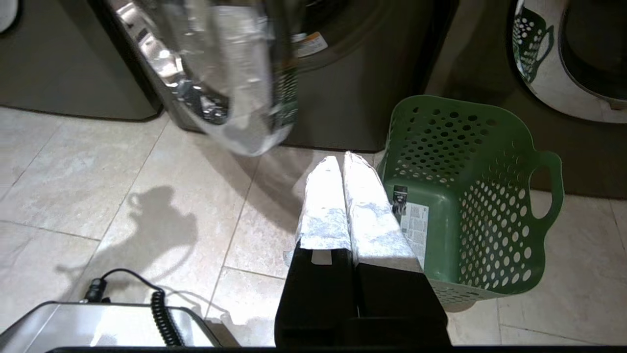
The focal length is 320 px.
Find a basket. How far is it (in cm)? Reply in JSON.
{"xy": [470, 195], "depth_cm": 81.5}
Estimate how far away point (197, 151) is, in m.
0.983
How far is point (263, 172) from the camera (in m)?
0.942
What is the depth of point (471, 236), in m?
0.769
